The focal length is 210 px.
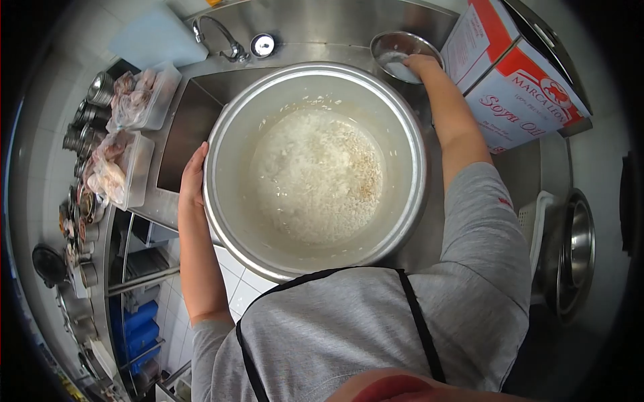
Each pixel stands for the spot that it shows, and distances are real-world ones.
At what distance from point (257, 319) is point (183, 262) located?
0.601ft

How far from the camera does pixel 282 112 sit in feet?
1.39

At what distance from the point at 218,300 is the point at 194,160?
0.24 metres

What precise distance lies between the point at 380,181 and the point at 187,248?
405 millimetres

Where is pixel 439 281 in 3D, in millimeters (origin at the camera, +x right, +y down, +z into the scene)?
(109, 72, 158)

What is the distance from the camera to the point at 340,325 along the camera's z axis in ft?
0.60

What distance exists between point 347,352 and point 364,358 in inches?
0.72

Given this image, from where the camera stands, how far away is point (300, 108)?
1.436 ft

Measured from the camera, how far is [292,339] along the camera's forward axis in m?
0.18

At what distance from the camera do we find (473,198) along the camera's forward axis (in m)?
0.17

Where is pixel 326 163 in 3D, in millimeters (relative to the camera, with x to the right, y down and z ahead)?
(10, -87, 440)

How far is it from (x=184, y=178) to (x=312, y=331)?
1.020 ft

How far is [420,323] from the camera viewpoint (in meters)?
0.15

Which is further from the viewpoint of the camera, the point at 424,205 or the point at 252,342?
the point at 424,205

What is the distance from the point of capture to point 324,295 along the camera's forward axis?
0.23 m

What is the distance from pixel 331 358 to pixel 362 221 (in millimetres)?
314

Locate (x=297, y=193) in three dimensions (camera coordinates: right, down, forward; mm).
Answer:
(-52, -23, 447)

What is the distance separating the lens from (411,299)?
18.2cm

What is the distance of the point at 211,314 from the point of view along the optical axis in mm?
265
